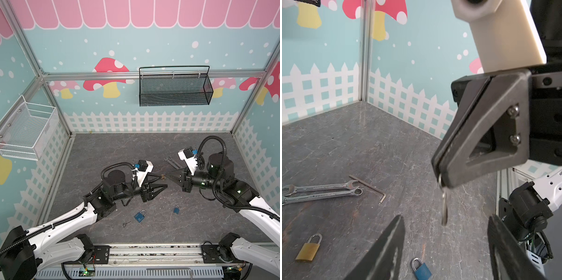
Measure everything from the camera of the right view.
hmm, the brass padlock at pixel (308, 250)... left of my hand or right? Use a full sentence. With respect to the fingers, the brass padlock at pixel (308, 250) is located on the left.
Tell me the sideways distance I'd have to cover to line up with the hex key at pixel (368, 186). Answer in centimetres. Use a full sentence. In the left-right direction, the hex key at pixel (368, 186) is displaced from the claw by 20.0 cm to the left.
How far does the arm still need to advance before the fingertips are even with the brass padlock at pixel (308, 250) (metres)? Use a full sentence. The forward offset of the brass padlock at pixel (308, 250) from the gripper's fingertips along the approach axis is 0.102 m.
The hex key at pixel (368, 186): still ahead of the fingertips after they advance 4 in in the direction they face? Yes
